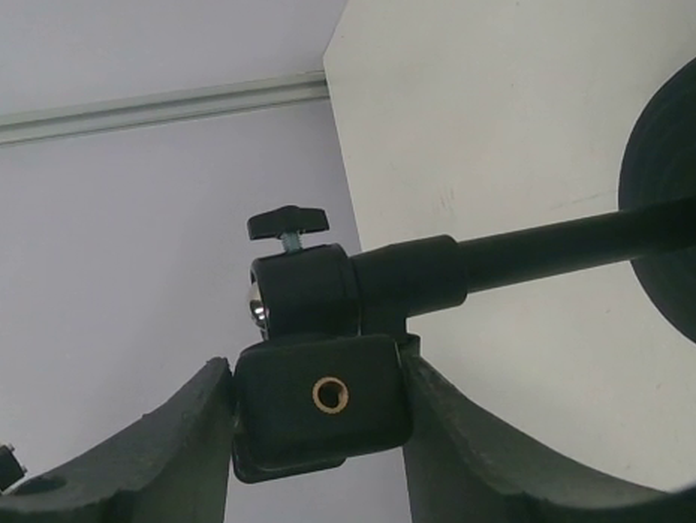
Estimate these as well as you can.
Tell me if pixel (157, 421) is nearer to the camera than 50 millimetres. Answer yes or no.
No.
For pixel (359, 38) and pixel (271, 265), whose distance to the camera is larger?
Pixel (359, 38).
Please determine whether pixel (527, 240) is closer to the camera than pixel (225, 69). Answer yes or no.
Yes.
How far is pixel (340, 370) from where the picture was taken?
125 millimetres.
